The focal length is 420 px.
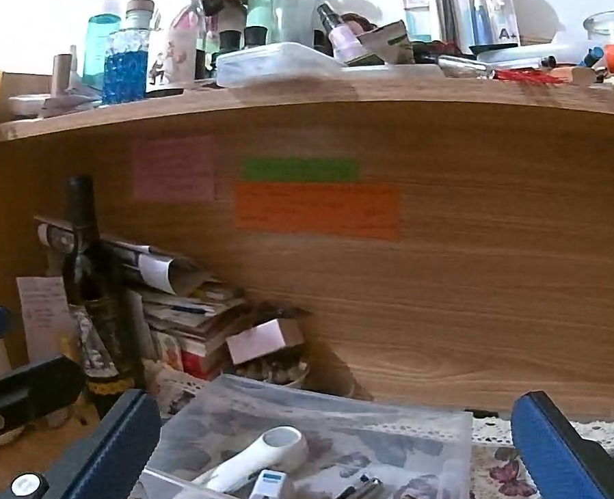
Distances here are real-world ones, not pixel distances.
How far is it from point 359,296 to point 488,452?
239 mm

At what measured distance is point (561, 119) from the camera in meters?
0.260

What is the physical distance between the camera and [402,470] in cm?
36.9

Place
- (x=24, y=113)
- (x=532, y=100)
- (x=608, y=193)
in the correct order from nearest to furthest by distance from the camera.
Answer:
(x=532, y=100)
(x=608, y=193)
(x=24, y=113)

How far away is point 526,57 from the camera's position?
239 mm

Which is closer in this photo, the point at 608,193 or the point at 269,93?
the point at 269,93

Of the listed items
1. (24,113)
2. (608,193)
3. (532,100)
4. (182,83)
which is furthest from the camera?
(24,113)

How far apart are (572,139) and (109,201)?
0.640m

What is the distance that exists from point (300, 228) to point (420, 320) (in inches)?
7.20

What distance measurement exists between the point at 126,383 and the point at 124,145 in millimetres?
345

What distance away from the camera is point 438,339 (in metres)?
0.486

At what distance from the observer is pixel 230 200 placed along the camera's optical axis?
1.773 ft

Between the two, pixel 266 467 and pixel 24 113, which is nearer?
pixel 266 467

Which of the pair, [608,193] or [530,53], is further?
[608,193]

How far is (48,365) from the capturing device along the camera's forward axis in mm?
121

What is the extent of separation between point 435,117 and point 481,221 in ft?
0.506

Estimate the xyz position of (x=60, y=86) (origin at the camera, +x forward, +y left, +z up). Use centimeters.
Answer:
(38.8, 27.5, 18.5)

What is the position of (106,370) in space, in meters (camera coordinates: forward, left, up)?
(0.422, 0.227, -0.131)

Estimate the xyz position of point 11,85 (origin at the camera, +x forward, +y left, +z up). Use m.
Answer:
(0.413, 0.379, 0.216)

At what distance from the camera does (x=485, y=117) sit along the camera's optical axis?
297 mm

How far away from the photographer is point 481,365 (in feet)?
1.553

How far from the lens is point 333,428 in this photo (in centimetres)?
44.2

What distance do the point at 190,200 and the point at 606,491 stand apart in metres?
0.560
